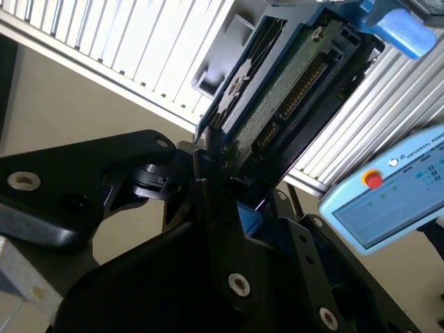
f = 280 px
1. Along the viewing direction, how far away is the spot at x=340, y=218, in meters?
It's roughly 0.595 meters from the lens.
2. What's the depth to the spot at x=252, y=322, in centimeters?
It's roughly 6.4 centimeters from the lens.
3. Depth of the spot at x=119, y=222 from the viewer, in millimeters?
Roughly 1717 millimeters from the viewpoint.
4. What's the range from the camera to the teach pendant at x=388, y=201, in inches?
Around 22.8 inches.
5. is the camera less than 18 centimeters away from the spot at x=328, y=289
yes
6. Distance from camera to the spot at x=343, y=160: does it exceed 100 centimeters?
no
